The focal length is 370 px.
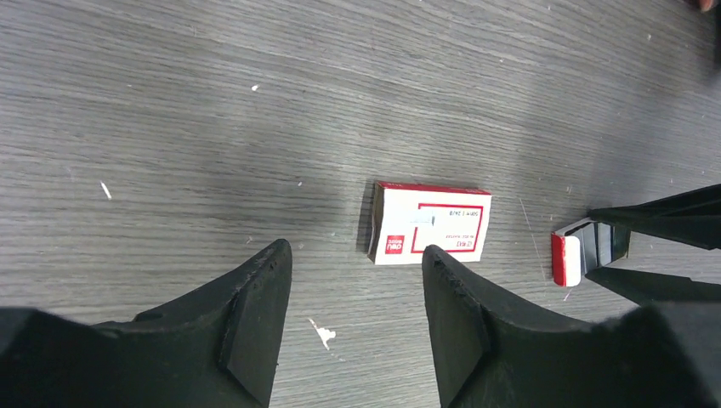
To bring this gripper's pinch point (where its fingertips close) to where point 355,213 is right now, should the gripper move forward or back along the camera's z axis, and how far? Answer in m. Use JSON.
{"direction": "forward", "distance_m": 0.035}

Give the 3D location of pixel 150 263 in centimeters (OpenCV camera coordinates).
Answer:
(-8.7, 2.4, 15.1)

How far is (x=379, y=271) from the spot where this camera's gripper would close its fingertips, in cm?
5.4

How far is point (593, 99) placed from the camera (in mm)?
235

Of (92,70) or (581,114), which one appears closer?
(92,70)

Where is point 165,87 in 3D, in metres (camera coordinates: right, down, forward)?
(-0.074, -0.045, 0.138)

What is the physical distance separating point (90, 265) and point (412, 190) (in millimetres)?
141

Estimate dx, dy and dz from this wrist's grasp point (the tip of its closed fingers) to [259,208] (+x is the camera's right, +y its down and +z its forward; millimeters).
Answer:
(-42, -17, 15)

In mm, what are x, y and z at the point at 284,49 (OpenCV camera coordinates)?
(-32, -65, 152)

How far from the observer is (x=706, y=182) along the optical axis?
318mm

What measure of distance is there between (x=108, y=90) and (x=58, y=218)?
0.166 ft

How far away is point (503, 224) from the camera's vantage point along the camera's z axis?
22.9 cm

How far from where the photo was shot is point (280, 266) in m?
0.126

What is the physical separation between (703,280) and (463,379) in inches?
16.55

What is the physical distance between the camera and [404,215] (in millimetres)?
181

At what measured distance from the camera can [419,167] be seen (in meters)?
0.193

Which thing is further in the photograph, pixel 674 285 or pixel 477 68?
pixel 674 285

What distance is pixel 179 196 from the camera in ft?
0.490

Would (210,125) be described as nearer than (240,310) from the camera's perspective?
No

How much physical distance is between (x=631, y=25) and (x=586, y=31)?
4.2 centimetres

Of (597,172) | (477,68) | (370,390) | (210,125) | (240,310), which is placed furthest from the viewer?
(597,172)

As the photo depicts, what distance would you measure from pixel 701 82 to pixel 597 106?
0.385ft

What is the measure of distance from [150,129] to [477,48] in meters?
0.159

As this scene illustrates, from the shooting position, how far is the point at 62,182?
13.2 cm

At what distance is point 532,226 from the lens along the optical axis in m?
0.240

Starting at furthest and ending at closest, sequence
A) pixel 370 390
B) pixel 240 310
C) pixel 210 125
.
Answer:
1. pixel 370 390
2. pixel 210 125
3. pixel 240 310

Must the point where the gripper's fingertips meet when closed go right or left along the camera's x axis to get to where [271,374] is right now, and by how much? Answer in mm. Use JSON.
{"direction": "left", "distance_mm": 26}
